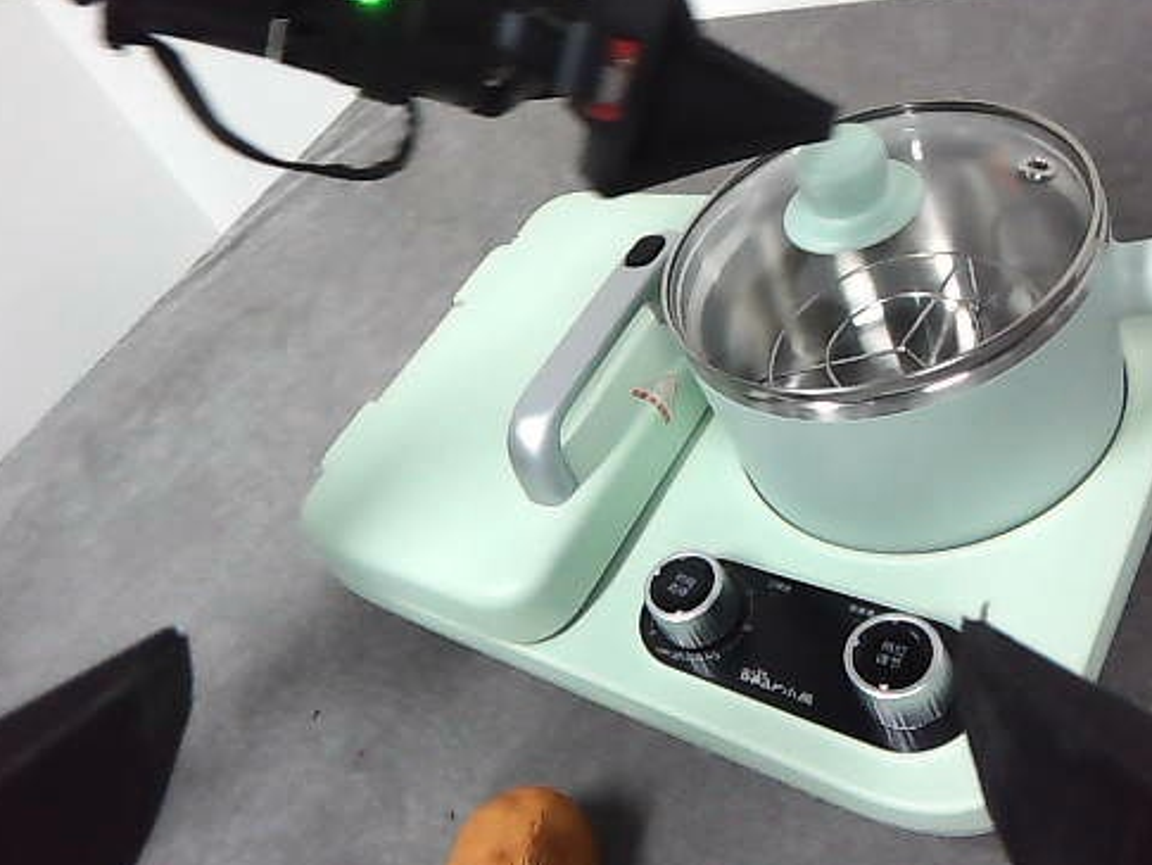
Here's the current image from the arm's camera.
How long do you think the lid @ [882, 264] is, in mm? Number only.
153

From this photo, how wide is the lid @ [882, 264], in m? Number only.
0.095

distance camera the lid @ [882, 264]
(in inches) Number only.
15.1

